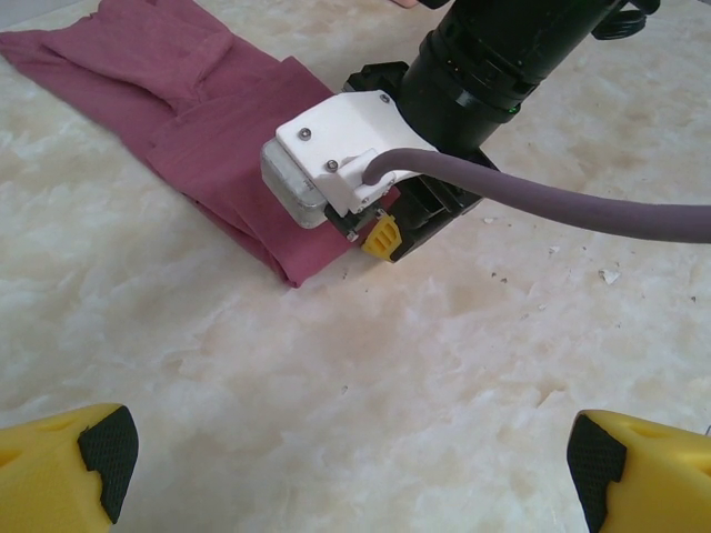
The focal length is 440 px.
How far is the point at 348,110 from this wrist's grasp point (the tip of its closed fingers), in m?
0.159

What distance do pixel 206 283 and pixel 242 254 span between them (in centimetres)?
3.4

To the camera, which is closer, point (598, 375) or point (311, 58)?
point (598, 375)

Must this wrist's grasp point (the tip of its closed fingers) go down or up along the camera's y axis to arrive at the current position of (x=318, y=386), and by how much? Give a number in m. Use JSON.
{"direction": "down", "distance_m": 0.039}

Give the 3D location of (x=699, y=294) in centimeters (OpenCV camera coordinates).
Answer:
(26.0, 1.8, 31.9)

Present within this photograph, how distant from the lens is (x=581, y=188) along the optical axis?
0.370 meters

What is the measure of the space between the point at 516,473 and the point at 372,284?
0.148 metres

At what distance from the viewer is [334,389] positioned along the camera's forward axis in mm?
274

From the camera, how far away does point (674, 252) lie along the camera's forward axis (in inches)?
13.31

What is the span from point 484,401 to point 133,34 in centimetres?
46.2

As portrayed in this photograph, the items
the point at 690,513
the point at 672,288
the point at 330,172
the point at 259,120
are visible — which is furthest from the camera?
the point at 259,120

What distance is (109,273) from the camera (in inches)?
12.25

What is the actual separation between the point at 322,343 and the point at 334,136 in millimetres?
142

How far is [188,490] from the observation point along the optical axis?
242mm

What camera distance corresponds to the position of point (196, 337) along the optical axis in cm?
28.9

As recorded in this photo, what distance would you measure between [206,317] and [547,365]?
0.230 metres

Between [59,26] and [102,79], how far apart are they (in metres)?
0.125

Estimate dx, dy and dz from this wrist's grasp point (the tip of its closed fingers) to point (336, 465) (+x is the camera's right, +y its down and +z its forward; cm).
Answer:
(-0.8, 7.8, 15.7)

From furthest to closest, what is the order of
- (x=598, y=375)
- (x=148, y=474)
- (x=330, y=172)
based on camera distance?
(x=598, y=375) → (x=148, y=474) → (x=330, y=172)

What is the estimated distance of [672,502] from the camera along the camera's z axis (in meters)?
0.066

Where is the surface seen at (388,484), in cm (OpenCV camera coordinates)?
(2.3, 12.2, 24.7)

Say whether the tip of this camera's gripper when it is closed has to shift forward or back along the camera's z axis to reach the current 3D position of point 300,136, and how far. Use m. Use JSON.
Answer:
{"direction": "forward", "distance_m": 0.103}

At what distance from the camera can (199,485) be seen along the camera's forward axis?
24.3 cm

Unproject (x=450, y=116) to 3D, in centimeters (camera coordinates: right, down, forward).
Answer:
(5.0, -7.5, 21.3)

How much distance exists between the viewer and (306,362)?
283 millimetres

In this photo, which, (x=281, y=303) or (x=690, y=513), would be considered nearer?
(x=690, y=513)

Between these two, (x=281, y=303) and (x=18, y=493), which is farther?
(x=281, y=303)
